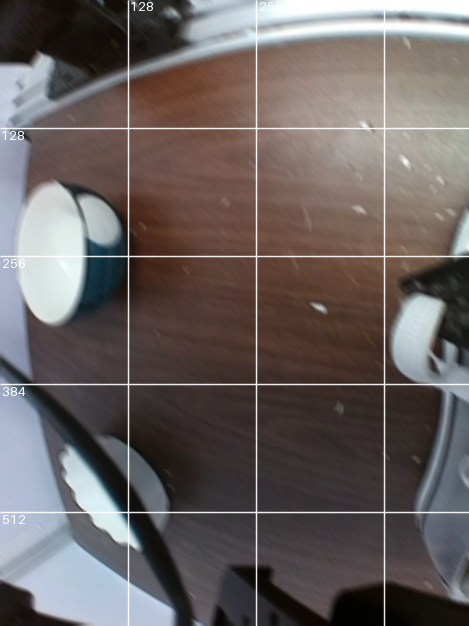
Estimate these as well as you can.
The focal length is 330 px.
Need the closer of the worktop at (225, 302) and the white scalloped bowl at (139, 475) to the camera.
worktop
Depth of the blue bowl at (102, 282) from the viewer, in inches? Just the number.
8.7
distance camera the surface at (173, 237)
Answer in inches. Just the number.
9.5
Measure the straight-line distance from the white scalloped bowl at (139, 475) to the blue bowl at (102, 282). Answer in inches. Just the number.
7.3
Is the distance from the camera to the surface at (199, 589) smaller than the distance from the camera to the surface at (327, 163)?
Nope
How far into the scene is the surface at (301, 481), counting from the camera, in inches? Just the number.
8.9
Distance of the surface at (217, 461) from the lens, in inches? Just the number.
10.1
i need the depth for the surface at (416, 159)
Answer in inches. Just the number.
6.3
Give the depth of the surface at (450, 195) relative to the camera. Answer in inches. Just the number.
6.1
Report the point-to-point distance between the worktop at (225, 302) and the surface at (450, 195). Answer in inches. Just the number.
6.4
